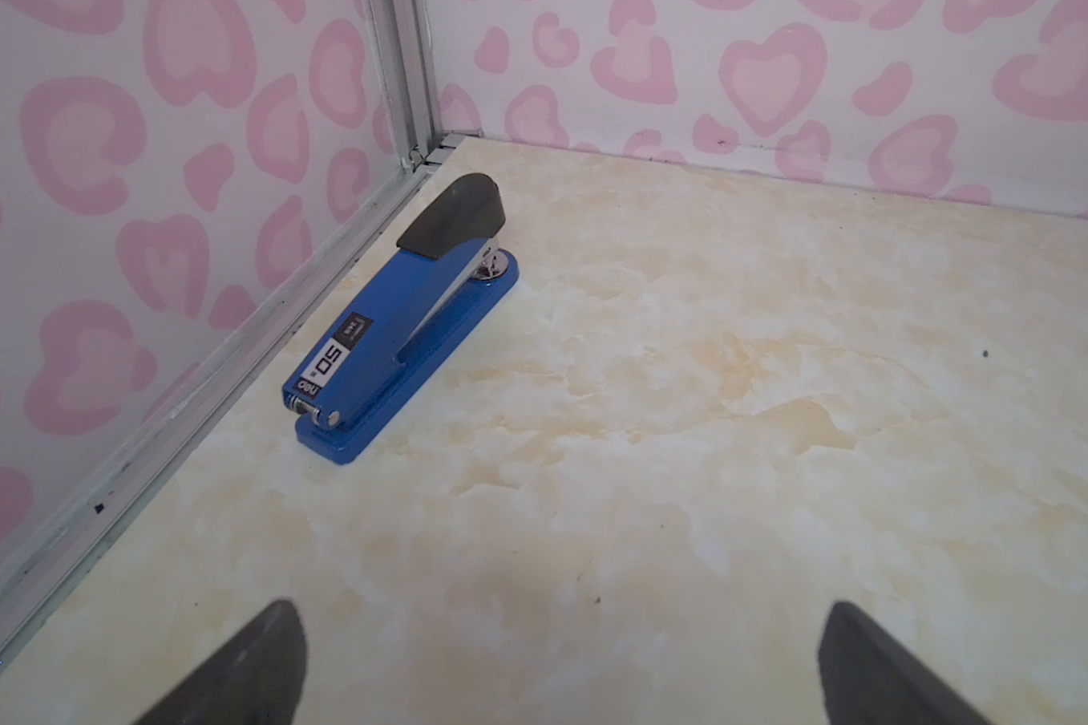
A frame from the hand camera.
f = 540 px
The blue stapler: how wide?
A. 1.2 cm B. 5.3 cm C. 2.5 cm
B
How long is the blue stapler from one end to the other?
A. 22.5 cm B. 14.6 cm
B
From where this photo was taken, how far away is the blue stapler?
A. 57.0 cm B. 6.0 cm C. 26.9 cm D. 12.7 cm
C
